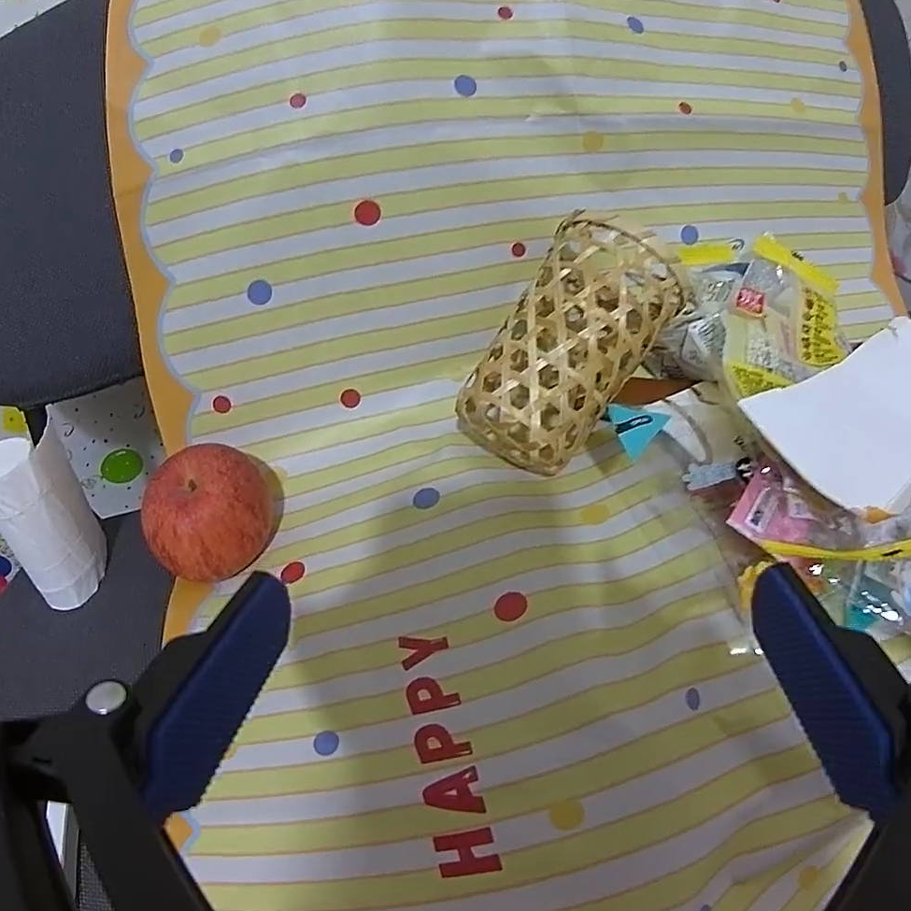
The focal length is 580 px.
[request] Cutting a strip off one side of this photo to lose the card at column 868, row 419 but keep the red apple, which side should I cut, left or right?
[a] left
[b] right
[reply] [b]
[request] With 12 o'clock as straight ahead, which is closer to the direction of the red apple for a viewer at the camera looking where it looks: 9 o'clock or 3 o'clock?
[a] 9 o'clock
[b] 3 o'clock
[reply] [a]
